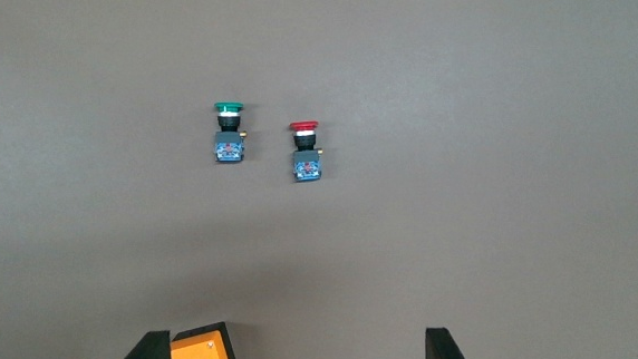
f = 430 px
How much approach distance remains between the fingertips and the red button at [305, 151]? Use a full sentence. The forward offset of the red button at [305, 151] from the gripper's fingertips along the approach axis is 41.4 cm.
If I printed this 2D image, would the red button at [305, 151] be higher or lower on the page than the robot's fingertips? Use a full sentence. The red button at [305, 151] is higher in the 2D image.
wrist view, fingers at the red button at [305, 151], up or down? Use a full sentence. In the camera picture, the jaws need to travel toward the red button at [305, 151] by going up.
